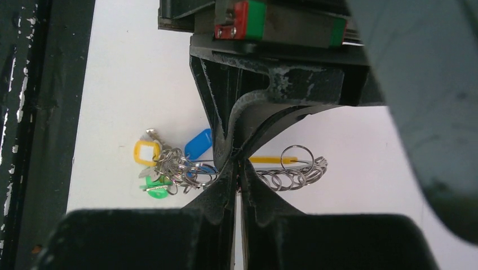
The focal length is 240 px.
the yellow tag seen at 146,148 width across (centimetres)	2.6
camera depth of the blue tag seen at 199,143 (centimetres)	28.4
the yellow tag seen at 146,148 depth (from camera) (centimetres)	25.3
the yellow tag seen at 146,148 to the blue tag seen at 199,143 straight line (centimetres)	5.9
